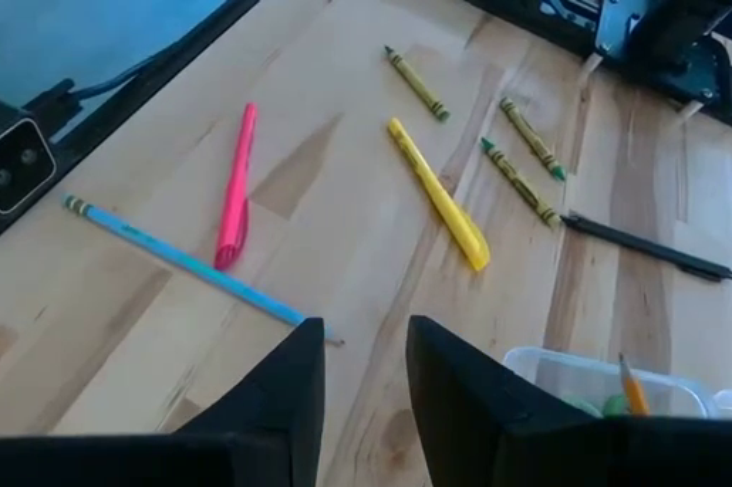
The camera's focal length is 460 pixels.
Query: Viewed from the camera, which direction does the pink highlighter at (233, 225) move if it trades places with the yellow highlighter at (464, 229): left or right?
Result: right
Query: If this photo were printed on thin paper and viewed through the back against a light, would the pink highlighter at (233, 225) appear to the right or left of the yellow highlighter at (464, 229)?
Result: right
